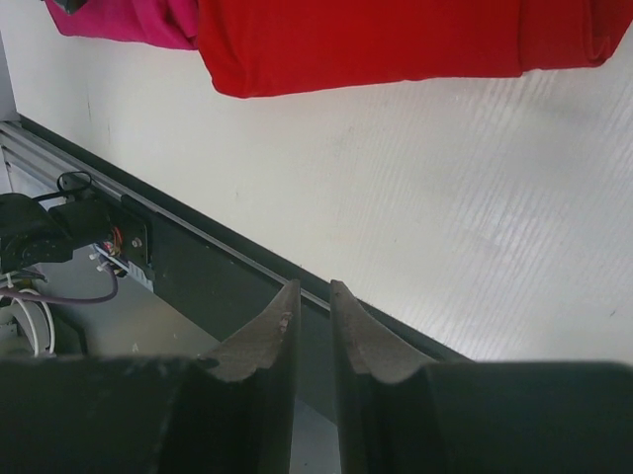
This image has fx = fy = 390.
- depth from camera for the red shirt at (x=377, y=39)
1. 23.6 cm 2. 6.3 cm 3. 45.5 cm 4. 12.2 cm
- 1
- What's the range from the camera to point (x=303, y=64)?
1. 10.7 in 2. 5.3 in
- 1
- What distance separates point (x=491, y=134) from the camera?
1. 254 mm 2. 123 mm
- 1
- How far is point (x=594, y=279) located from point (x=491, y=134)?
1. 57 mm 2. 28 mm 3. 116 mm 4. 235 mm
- 3
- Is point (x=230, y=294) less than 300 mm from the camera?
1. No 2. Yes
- 1
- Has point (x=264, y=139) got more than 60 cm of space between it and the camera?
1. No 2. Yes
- 1
